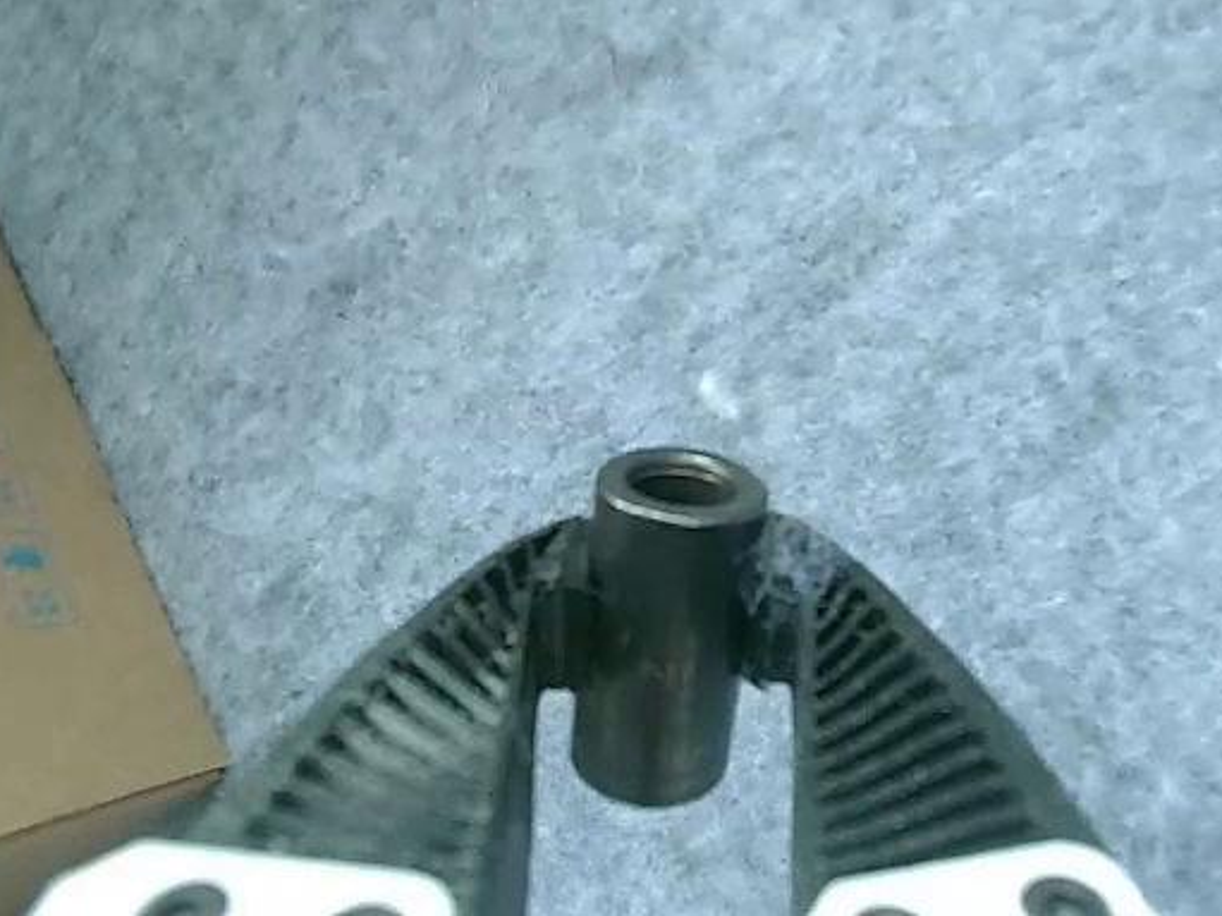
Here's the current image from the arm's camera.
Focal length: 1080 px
To grasp the dark sleeve, the gripper must open about 0.017 meters.
From where the picture was taken, the dark sleeve is about 0.111 meters away.
The real-world length of the dark sleeve comes to approximately 0.040 meters.
